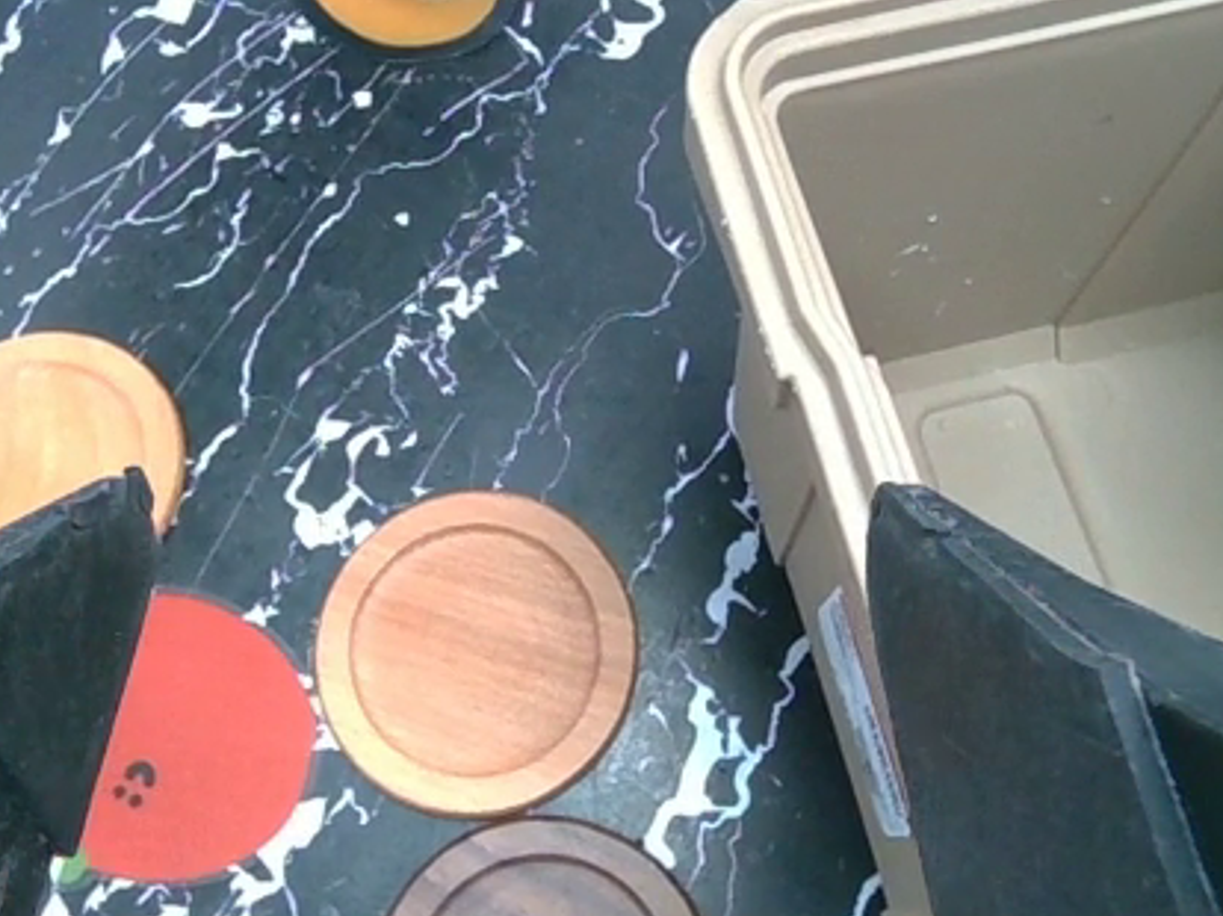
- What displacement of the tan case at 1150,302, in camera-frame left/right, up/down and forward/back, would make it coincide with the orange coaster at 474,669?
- 198 millimeters to the left / 102 millimeters down / 24 millimeters back
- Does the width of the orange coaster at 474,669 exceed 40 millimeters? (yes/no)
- yes
